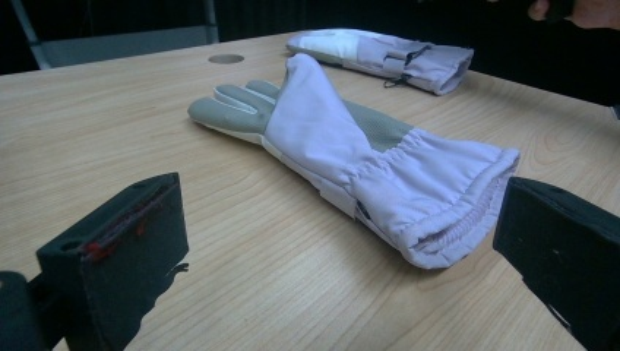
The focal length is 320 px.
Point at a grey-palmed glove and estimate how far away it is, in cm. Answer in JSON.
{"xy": [424, 65], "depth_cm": 35.7}
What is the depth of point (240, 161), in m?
0.233
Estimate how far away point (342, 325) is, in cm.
13.3
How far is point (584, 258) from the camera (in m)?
0.064
